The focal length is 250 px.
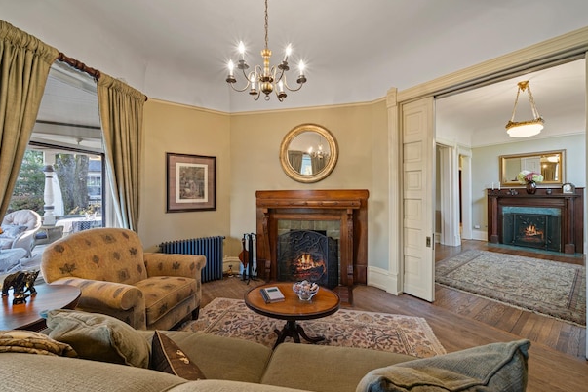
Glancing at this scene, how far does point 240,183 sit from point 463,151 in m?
5.97

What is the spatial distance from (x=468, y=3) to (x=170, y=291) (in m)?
3.79

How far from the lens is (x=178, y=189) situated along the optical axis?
367 centimetres

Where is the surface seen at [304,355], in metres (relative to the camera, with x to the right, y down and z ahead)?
(0.06, 0.83, 1.32)

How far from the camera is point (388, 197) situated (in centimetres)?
339

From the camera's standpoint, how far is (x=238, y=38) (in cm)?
285

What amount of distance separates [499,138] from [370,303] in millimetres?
6080

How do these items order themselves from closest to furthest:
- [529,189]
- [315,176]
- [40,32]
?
[40,32] → [315,176] → [529,189]

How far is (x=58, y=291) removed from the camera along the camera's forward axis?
1671 millimetres

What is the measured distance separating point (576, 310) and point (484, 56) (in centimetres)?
294

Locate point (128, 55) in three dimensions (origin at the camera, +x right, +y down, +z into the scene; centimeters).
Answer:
(-201, -171, 304)

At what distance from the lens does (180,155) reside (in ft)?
12.0

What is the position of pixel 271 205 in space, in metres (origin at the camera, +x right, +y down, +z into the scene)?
(-0.33, 0.14, 3.74)

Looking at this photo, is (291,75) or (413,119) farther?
(291,75)

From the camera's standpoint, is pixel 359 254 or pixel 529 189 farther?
pixel 529 189

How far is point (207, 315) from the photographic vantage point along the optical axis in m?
2.70

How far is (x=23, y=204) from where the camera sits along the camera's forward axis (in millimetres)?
2107

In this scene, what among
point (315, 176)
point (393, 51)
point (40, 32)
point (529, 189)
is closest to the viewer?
point (40, 32)

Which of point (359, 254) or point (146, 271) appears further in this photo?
point (359, 254)

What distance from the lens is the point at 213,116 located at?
3969 millimetres

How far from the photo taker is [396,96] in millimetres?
3238

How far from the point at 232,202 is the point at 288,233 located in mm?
1086

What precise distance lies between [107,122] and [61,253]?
1.39m
